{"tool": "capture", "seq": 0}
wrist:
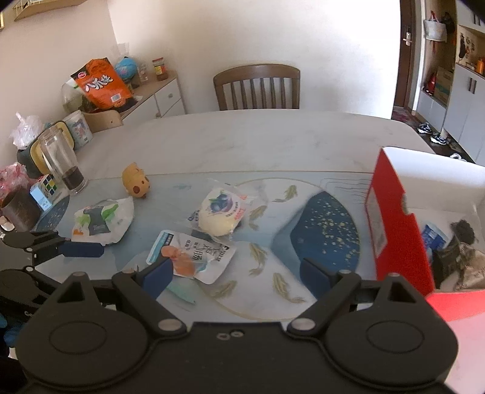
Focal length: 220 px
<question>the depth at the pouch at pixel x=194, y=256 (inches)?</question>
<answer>11.0</answer>
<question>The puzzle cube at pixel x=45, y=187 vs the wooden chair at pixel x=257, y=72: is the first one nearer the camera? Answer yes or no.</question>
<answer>Yes</answer>
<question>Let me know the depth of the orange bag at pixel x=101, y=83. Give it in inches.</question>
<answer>24.0</answer>
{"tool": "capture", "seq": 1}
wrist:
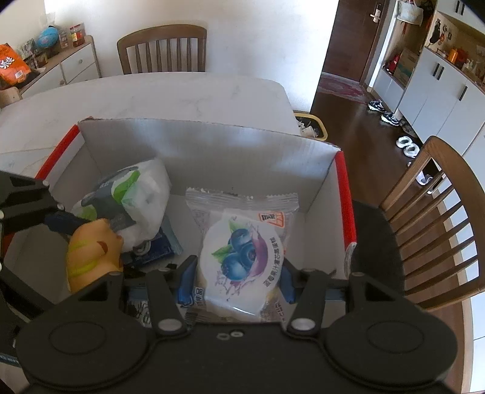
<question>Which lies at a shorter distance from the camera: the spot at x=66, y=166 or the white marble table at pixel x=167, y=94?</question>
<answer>spot at x=66, y=166</answer>
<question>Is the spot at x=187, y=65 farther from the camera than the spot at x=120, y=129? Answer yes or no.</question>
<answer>Yes</answer>
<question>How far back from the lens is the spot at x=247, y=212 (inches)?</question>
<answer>4.7</answer>
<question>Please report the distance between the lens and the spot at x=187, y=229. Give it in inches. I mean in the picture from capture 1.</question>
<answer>9.1</answer>
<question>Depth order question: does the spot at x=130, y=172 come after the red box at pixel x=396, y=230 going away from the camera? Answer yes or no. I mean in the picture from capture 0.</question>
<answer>Yes</answer>
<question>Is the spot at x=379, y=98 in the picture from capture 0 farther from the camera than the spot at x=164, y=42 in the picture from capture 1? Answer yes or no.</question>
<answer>Yes</answer>
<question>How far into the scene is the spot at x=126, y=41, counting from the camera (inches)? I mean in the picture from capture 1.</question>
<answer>28.7</answer>
